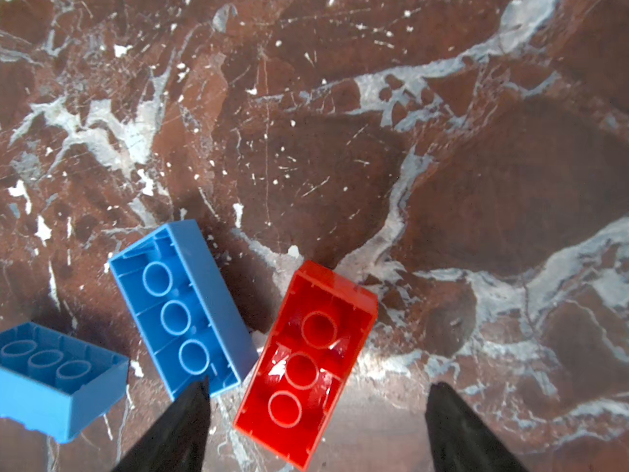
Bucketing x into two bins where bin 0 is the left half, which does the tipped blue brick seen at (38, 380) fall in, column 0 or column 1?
Column 0
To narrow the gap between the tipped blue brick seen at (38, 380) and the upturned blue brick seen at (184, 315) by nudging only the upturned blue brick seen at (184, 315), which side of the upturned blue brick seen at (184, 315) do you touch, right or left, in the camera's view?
Right
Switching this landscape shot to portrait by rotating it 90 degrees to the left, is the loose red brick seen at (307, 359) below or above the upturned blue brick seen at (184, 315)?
Above
